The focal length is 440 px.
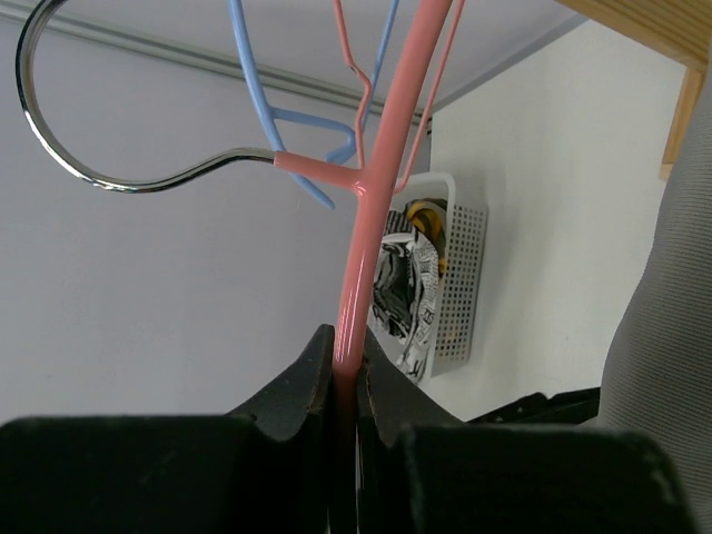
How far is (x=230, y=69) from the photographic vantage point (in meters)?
0.80

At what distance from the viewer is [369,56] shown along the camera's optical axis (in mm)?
761

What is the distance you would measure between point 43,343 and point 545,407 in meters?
0.76

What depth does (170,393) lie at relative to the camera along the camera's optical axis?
0.77 metres

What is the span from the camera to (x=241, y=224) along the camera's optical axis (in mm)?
826

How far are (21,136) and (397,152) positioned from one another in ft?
2.69

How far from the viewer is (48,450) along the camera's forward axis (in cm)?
3.2

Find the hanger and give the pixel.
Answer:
(377, 224)

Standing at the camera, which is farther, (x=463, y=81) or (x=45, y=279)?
(x=463, y=81)

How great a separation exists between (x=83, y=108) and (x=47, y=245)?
234 millimetres

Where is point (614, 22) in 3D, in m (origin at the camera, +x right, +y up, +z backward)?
(0.200, 0.191, -0.332)

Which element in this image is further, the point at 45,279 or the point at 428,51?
the point at 45,279

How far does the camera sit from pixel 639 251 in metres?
0.49

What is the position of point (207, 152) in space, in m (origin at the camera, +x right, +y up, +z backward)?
(-0.274, 0.217, -0.800)

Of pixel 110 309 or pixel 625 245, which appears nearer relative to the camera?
pixel 625 245

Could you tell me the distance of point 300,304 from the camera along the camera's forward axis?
87.3 cm

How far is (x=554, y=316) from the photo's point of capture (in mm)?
585

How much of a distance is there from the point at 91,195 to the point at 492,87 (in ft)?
2.31
